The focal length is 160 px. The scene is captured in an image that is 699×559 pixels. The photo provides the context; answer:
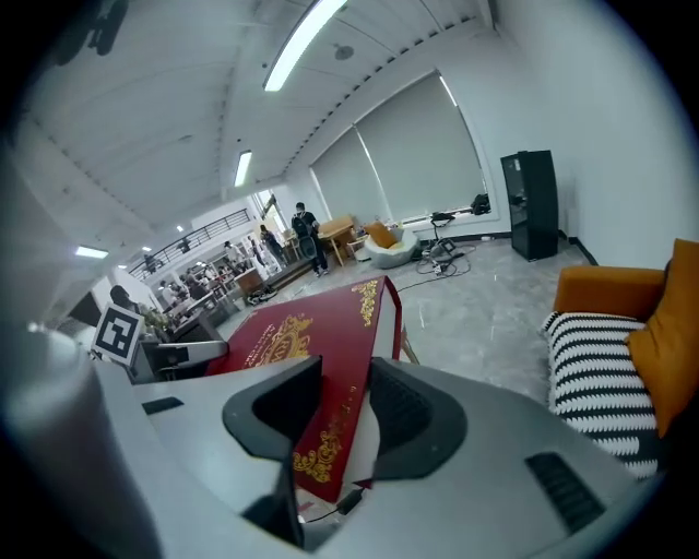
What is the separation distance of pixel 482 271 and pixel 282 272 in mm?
4524

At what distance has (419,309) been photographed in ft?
4.610

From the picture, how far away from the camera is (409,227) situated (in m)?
2.778

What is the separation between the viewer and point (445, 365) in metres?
0.852

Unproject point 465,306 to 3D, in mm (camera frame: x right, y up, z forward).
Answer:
(950, -239, 1181)

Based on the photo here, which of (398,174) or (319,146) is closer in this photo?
(398,174)

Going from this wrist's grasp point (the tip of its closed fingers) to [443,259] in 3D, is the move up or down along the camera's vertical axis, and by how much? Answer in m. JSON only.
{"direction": "up", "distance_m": 0.270}

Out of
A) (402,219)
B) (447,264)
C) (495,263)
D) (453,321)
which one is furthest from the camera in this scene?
(402,219)

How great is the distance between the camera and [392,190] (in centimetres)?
279.6

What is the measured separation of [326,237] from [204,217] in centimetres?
676.0

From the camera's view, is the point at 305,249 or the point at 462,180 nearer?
the point at 462,180

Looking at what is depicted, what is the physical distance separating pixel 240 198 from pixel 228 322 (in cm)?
321.5

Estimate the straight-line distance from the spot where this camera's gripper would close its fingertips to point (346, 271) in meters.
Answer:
3.047

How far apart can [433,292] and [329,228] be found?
3.125m

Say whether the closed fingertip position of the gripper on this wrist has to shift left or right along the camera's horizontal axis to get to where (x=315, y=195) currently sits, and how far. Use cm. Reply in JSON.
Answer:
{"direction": "left", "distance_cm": 92.7}

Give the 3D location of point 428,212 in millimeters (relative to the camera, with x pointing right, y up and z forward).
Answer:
(1354, 1119, 2577)

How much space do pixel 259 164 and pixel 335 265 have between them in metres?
3.012

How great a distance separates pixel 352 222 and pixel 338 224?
38.8 cm

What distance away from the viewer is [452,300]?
130.8cm

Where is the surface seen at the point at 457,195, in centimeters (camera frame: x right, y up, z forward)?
(163.6, 124.4, 211.2)

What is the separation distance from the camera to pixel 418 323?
1.262 metres

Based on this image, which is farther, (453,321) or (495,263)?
(495,263)

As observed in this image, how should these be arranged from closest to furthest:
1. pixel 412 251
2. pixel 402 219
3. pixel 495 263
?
pixel 495 263, pixel 412 251, pixel 402 219

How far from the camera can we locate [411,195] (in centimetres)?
263.3

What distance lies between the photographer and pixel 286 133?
2447 mm

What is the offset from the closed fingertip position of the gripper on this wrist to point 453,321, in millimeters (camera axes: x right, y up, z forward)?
(797, -286, 1007)

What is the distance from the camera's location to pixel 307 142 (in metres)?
3.162
